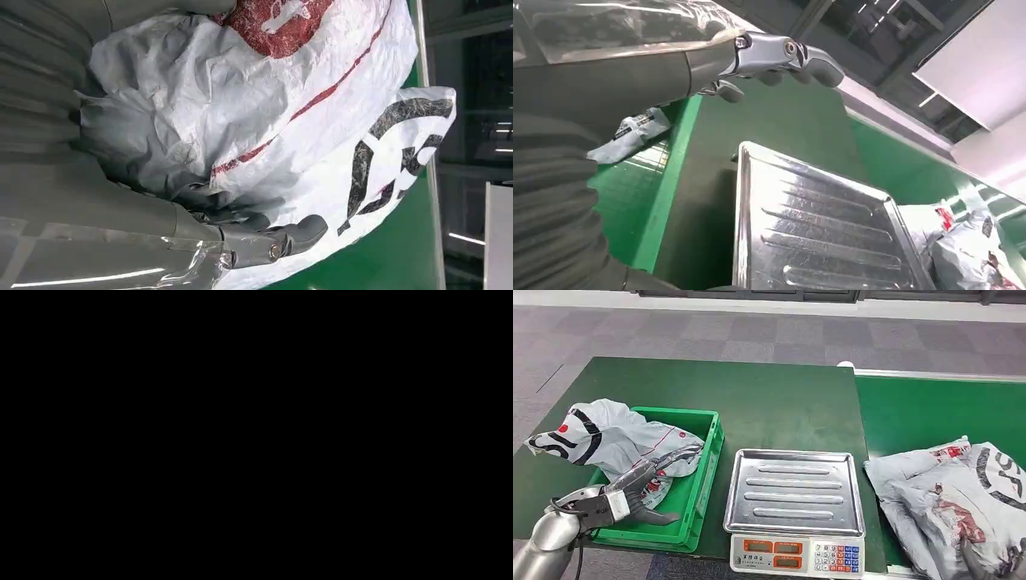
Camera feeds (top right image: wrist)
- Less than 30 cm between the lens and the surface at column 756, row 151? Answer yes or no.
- No
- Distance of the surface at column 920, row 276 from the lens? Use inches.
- About 17.0 in
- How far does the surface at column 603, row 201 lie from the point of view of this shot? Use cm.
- About 32.2 cm
